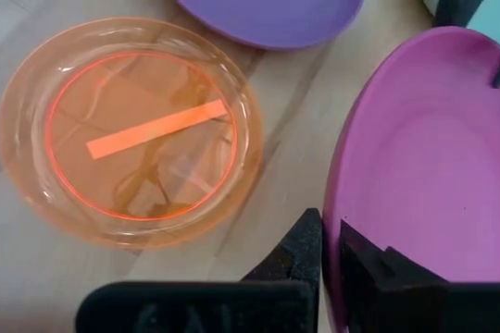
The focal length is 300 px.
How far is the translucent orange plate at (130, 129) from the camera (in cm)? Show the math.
True size ≈ 16.2 cm
Edge pixels: (130, 18), (130, 247)
Size in pixels = 247 − 18 = 229 px
Distance = focal length × true size / size in pixels = 300 × 16.2 / 229 = 21.2 cm
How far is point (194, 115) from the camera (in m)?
0.223
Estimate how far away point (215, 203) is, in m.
0.218
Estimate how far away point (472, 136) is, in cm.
16.1
